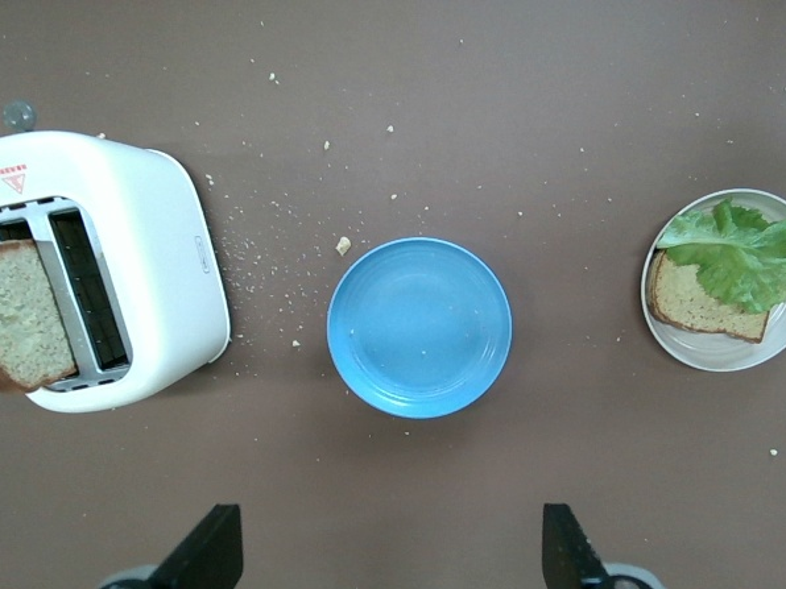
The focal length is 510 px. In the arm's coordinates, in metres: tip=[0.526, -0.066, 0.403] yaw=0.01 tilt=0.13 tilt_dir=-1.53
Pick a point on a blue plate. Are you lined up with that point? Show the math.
Blue plate: pixel (420, 322)
Where the gripper would land: (415, 300)
Gap right in the image: about 0.005 m
Gap up in the image: about -0.024 m
Image right, in the arm's axes = (cos(yaw), sin(yaw)) = (cos(0.01), sin(0.01)) = (1.000, 0.010)
Image up, in the arm's axes = (-sin(yaw), cos(yaw)) = (-0.010, 1.000)
Move = gap right * image right + gap up * image up = 0.005 * (1.000, 0.010) + (-0.024) * (-0.010, 1.000) = (0.005, -0.024) m
Goal = tip + move = (0.526, -0.066) + (0.005, -0.024) = (0.531, -0.090) m
Distance to move = sqrt(0.005^2 + (-0.024)^2) = 0.025 m
Lined up (within 0.02 m)? 0.025 >= 0.02, so no
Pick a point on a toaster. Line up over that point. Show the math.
Toaster: pixel (110, 210)
Where the gripper would land: (415, 300)
Gap right in the image: about -0.229 m
Gap up in the image: about 0.101 m
Image right, in the arm's axes = (cos(yaw), sin(yaw)) = (cos(0.01), sin(0.01)) = (1.000, 0.010)
Image up, in the arm's axes = (-sin(yaw), cos(yaw)) = (-0.010, 1.000)
Move = gap right * image right + gap up * image up = -0.229 * (1.000, 0.010) + 0.101 * (-0.010, 1.000) = (-0.230, 0.099) m
Goal = tip + move = (0.526, -0.066) + (-0.230, 0.099) = (0.296, 0.033) m
Distance to move = sqrt((-0.230)^2 + 0.099^2) = 0.250 m
Already lined up (within 0.02 m)? 0.250 >= 0.02, so no
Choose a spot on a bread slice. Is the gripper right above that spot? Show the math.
Bread slice: pixel (36, 356)
Where the gripper would land: (415, 300)
Gap right in the image: about -0.278 m
Gap up in the image: about -0.004 m
Image right, in the arm's axes = (cos(yaw), sin(yaw)) = (cos(0.01), sin(0.01)) = (1.000, 0.010)
Image up, in the arm's axes = (-sin(yaw), cos(yaw)) = (-0.010, 1.000)
Move = gap right * image right + gap up * image up = -0.278 * (1.000, 0.010) + (-0.004) * (-0.010, 1.000) = (-0.278, -0.007) m
Goal = tip + move = (0.526, -0.066) + (-0.278, -0.007) = (0.248, -0.073) m
Distance to move = sqrt((-0.278)^2 + (-0.007)^2) = 0.278 m
Lined up (within 0.02 m)? 0.278 >= 0.02, so no
